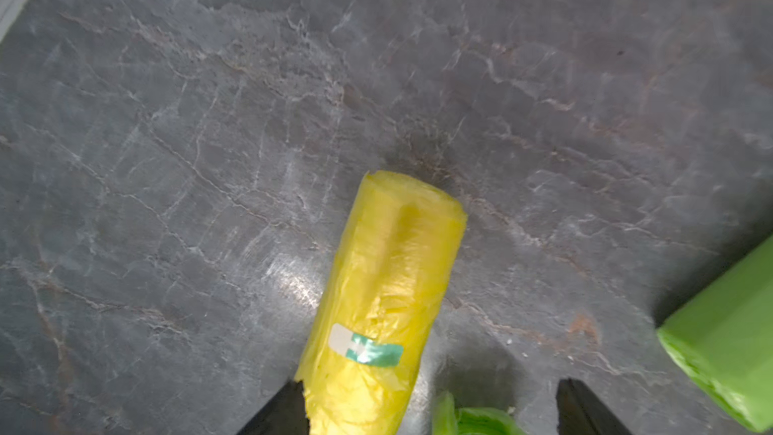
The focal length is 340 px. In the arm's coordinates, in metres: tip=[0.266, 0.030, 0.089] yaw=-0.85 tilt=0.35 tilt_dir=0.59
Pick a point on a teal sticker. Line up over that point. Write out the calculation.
Teal sticker: pixel (354, 346)
Going straight down, the gripper lands at: (422, 334)
Error right in the image ≈ -0.027 m
Error up in the image ≈ -0.002 m
Image right, in the arm's axes = (cos(yaw), sin(yaw)) = (cos(-0.85), sin(-0.85)) = (0.660, -0.751)
Image up, in the arm's axes = (-sin(yaw), cos(yaw)) = (0.751, 0.660)
Move = error right × image right + error up × image up = -0.027 × (0.660, -0.751) + (-0.002) × (0.751, 0.660) = (-0.019, 0.019) m
Goal = tip + move = (0.266, 0.030) + (-0.019, 0.019) = (0.247, 0.049) m
Length of the move = √((-0.019)² + 0.019²) = 0.027 m
Lined up before moving (within 0.02 m)? 0.027 ≥ 0.02, so no
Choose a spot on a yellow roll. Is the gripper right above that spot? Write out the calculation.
Yellow roll: pixel (408, 222)
Going straight down, the gripper lands at: (422, 334)
Error right in the image ≈ -0.006 m
Error up in the image ≈ 0.043 m
Image right, in the arm's axes = (cos(yaw), sin(yaw)) = (cos(-0.85), sin(-0.85)) = (0.660, -0.751)
Image up, in the arm's axes = (-sin(yaw), cos(yaw)) = (0.751, 0.660)
Move = error right × image right + error up × image up = -0.006 × (0.660, -0.751) + 0.043 × (0.751, 0.660) = (0.028, 0.033) m
Goal = tip + move = (0.266, 0.030) + (0.028, 0.033) = (0.294, 0.063) m
Length of the move = √(0.028² + 0.033²) = 0.043 m
Lined up (within 0.02 m)? 0.043 ≥ 0.02, so no
